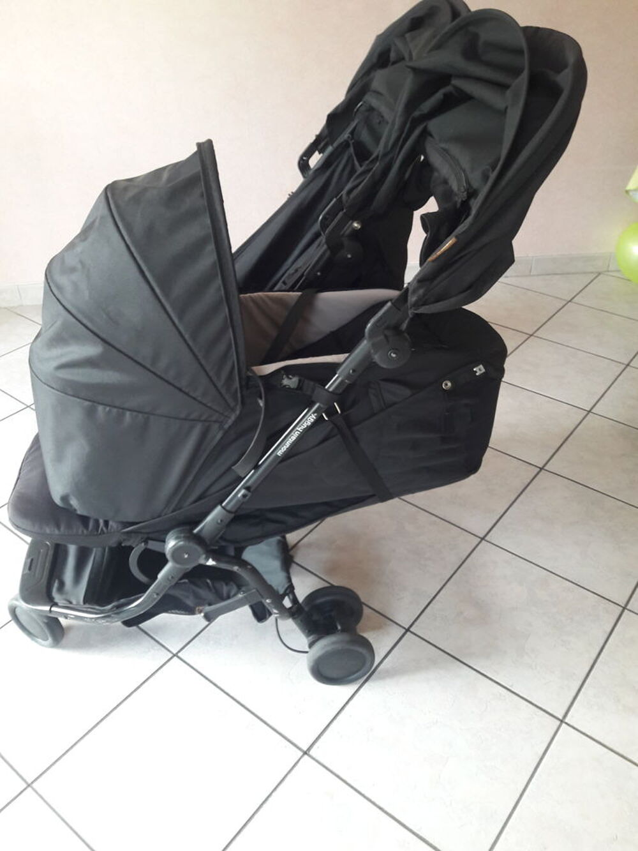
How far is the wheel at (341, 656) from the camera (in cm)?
129.6
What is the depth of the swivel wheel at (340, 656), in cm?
129.6
